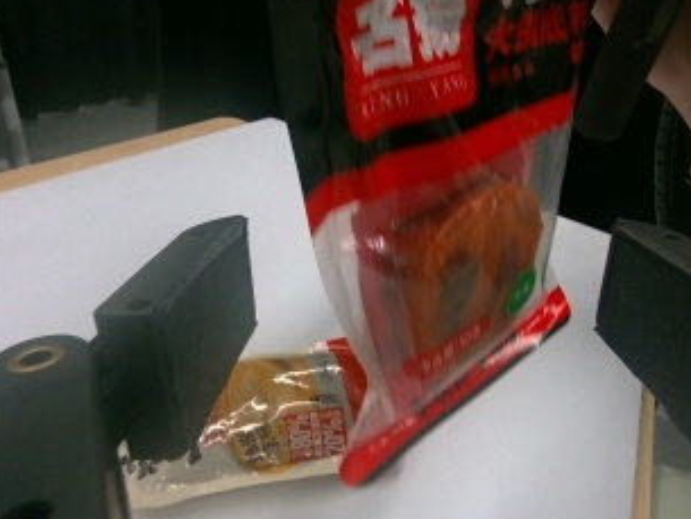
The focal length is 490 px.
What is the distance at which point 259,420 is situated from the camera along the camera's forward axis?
0.805 ft

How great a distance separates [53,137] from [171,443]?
2.378m

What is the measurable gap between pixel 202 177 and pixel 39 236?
159 mm

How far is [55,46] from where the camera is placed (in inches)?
84.06

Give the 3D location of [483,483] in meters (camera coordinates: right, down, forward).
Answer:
(0.072, 0.116, 0.247)

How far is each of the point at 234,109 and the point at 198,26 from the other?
0.238 meters

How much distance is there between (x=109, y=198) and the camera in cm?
44.7

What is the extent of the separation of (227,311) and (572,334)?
0.334 m

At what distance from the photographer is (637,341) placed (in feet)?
0.291

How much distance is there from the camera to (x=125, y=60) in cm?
240.0

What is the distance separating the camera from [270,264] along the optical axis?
1.291 feet

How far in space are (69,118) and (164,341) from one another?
2588 millimetres

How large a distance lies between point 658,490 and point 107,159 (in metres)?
0.569

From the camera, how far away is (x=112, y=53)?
2.337 meters

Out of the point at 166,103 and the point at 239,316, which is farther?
the point at 166,103

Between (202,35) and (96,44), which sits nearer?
(202,35)

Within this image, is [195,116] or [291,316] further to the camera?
[195,116]

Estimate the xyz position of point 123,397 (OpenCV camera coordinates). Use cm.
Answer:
(-3.2, 2.0, 7.6)

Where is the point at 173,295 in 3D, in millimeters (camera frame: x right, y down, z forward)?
(-26, 6, 78)

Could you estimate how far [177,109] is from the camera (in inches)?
59.32

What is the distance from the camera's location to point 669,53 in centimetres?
22.9

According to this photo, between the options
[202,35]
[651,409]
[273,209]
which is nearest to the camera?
[651,409]

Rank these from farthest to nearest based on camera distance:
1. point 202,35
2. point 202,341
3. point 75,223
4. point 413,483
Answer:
point 202,35 → point 75,223 → point 413,483 → point 202,341
